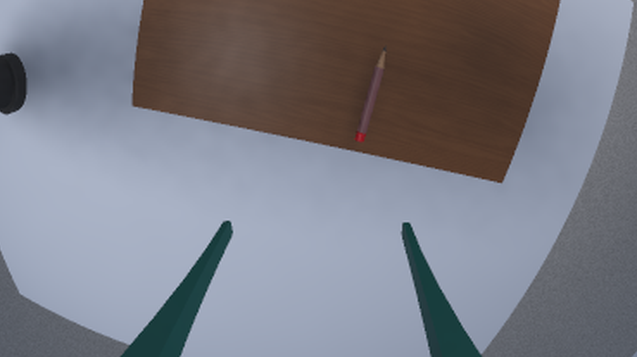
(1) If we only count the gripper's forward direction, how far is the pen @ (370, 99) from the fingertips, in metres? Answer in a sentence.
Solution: The gripper's remaining advance to be level with the pen @ (370, 99) is 0.227 metres.
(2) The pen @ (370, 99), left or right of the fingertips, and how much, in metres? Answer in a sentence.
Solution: Measured sideways from the fingers, the position of the pen @ (370, 99) is 0.038 metres right.
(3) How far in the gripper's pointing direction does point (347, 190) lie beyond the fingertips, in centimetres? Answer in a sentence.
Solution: The along-axis distance from the fingertips to point (347, 190) works out to 23.6 centimetres.
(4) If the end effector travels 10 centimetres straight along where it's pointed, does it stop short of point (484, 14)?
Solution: Yes.
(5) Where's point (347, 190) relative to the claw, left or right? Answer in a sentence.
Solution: The lateral correction needed for point (347, 190) is to the right.
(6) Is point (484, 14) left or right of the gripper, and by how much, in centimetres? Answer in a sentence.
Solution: To be in line with point (484, 14), the fingertips should slide 16.4 centimetres right.
